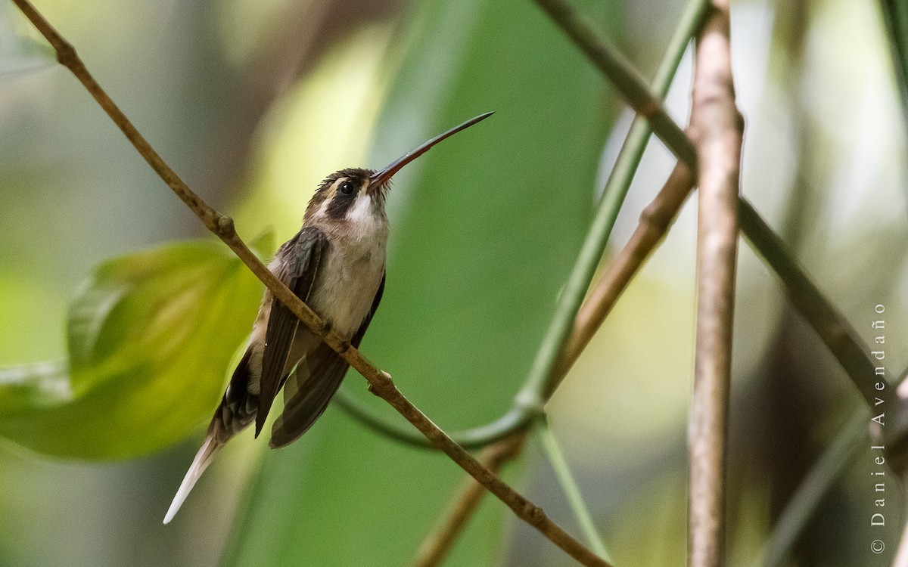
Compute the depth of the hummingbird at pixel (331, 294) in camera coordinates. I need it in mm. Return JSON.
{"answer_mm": 357}
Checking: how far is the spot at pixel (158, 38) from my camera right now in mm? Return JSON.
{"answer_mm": 460}
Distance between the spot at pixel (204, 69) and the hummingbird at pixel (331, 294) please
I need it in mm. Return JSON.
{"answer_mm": 144}
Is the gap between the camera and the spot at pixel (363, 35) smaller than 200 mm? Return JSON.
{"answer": false}
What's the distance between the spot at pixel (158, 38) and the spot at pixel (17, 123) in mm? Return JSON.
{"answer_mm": 57}
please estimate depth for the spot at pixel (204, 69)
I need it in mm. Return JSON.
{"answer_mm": 465}
